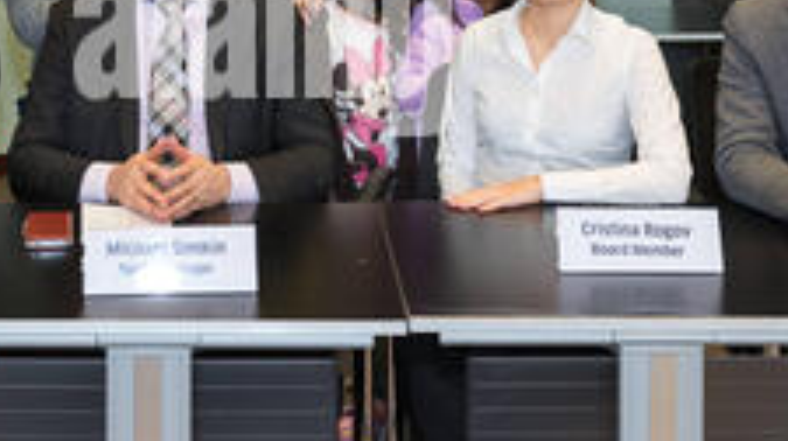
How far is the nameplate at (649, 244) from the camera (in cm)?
229.9
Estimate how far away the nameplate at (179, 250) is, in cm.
218.9
